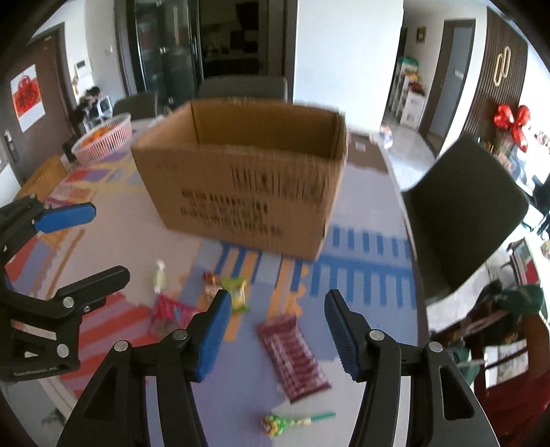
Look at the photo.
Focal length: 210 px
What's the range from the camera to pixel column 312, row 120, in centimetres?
25.5 cm or so.

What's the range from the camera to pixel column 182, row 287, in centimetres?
24.7 cm or so.

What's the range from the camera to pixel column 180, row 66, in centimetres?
115.5 cm or so.

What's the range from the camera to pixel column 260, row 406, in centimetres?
16.6 cm or so.

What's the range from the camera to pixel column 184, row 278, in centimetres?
25.5 cm or so.

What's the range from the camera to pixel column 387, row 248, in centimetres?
28.9 cm or so.

